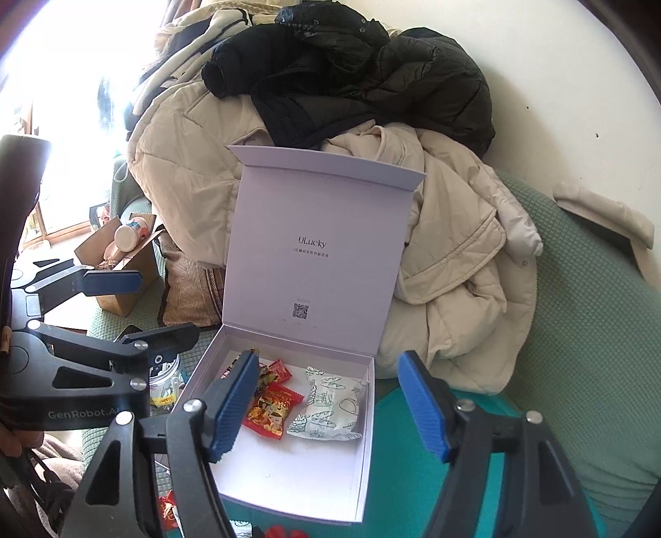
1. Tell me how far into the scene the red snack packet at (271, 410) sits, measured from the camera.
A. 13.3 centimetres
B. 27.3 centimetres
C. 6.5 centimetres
B
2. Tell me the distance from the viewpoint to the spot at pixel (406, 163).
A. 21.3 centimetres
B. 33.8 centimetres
B
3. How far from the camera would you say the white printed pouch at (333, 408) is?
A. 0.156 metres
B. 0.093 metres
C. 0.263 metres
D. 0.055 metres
C
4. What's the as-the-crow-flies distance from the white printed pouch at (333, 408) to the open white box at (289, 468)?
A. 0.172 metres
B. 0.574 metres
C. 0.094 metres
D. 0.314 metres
C
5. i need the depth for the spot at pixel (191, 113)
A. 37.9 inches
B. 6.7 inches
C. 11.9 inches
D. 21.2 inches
C
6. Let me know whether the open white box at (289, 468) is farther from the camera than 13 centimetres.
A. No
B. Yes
B
